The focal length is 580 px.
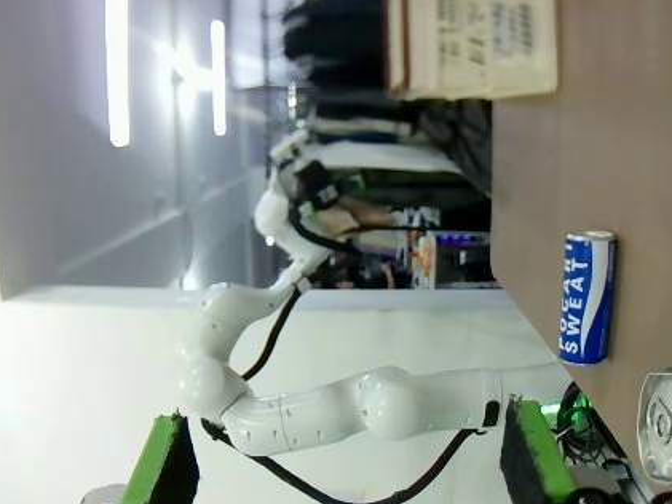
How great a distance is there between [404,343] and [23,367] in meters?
1.420

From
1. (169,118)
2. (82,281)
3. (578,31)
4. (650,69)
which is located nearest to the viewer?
(650,69)

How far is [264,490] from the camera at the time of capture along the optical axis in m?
2.051

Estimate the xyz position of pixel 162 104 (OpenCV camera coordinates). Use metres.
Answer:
(-1.080, -0.913, 3.418)

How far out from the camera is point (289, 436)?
0.989 m

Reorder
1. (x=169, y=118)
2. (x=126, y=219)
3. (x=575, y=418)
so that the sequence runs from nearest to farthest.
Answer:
(x=575, y=418) < (x=126, y=219) < (x=169, y=118)

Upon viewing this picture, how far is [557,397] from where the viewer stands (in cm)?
97.4

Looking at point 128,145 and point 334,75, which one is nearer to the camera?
point 334,75

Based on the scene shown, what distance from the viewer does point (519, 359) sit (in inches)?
79.20

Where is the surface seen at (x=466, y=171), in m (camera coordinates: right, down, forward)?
(0.427, -0.262, 1.849)

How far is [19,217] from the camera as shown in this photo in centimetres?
202.1

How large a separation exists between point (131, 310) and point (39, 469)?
2.889ft

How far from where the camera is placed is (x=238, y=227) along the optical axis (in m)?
4.781

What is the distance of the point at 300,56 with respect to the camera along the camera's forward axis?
76.41 inches

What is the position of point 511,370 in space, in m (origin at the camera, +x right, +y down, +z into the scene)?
(0.323, 0.220, 1.023)

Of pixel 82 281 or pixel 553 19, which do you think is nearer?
pixel 553 19

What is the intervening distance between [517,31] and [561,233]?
26.7 centimetres

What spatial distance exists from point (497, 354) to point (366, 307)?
504 millimetres

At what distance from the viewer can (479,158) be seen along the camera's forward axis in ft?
5.884

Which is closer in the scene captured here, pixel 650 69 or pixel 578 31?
pixel 650 69

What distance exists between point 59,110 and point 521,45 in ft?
7.184

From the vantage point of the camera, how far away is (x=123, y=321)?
188.3 cm

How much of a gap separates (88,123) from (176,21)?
1.371 m
